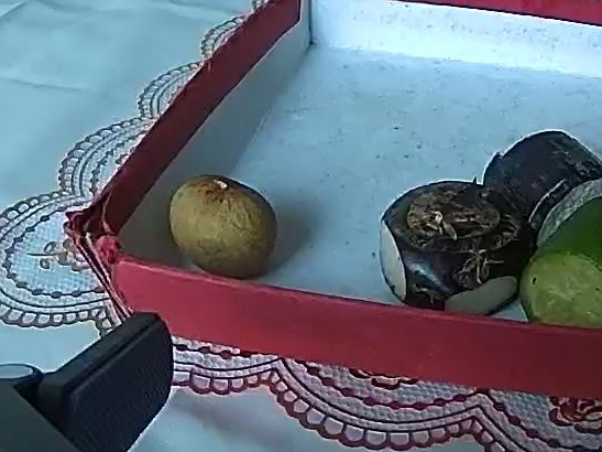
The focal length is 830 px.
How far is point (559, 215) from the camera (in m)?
0.225
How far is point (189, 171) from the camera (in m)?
0.254
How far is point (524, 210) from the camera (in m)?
0.229
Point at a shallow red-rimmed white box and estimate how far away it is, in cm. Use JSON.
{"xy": [358, 90], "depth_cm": 33.1}
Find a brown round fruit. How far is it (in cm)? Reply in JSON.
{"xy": [223, 225], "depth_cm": 21.8}
